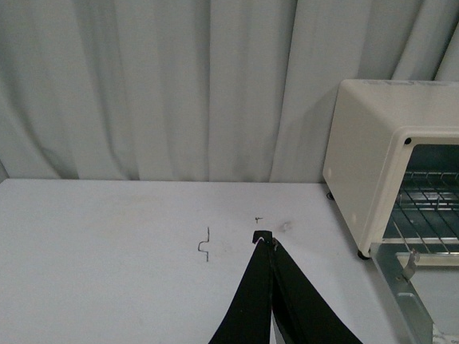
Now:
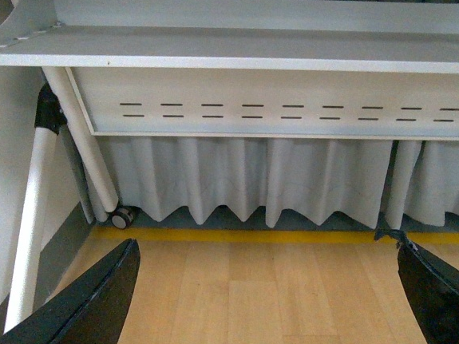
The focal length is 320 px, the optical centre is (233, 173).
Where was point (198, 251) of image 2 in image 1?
hidden
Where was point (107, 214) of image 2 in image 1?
hidden
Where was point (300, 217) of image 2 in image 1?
hidden
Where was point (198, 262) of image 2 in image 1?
hidden
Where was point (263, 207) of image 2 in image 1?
hidden
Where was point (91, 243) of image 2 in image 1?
hidden
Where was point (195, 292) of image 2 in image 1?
hidden
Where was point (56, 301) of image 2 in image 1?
on the gripper
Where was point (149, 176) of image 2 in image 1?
hidden
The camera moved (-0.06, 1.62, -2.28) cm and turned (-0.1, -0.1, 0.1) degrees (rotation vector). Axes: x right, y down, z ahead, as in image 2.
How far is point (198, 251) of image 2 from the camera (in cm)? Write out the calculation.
In image 1: hidden, so can't triangulate
Depth ≈ 84.0 cm
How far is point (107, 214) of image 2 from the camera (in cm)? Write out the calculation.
In image 1: hidden, so can't triangulate
Depth ≈ 92.3 cm
